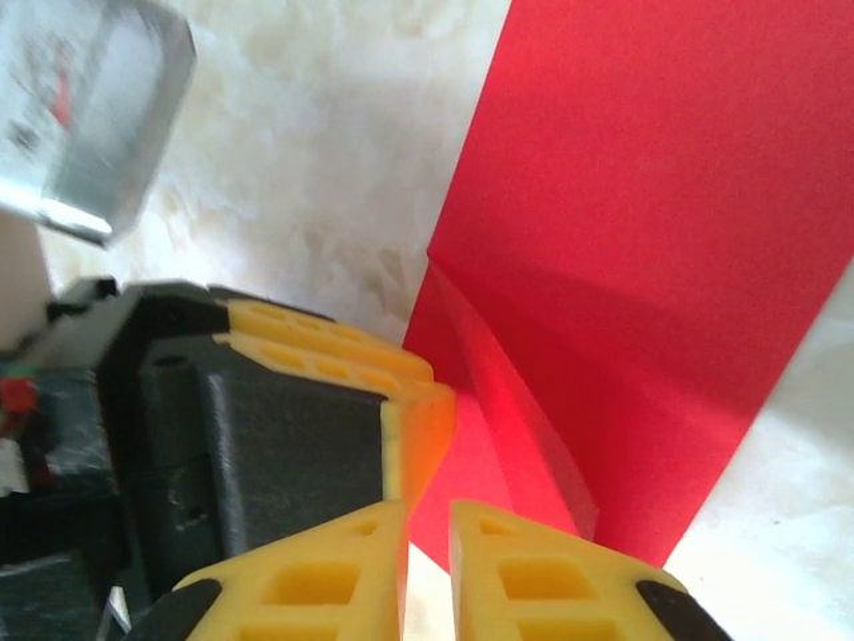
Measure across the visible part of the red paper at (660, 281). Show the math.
Actual size ≈ 10.0 cm
Edge pixels: (426, 281), (835, 281)
Size in pixels = 835 - 426 = 409 px
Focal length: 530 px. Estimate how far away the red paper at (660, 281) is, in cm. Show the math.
Distance from the camera = focal length * actual size / size in pixels = 530 * 10.0 / 409 = 13.0 cm
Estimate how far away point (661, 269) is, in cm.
12.3
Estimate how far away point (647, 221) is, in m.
0.124
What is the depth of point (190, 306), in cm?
12.1
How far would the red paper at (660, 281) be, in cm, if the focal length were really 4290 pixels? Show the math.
Distance from the camera = focal length * actual size / size in pixels = 4290 * 10.0 / 409 = 104.9 cm
